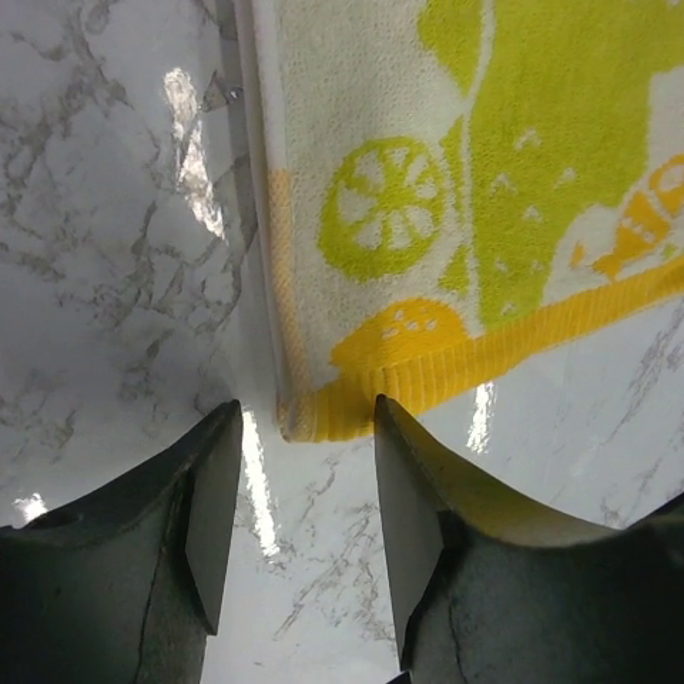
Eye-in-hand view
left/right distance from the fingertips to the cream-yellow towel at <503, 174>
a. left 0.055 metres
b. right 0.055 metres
b

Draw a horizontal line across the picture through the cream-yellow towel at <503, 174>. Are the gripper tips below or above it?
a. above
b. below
b

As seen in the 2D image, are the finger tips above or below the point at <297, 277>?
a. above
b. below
b

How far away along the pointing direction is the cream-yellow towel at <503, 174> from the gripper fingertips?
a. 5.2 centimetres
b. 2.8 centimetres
a

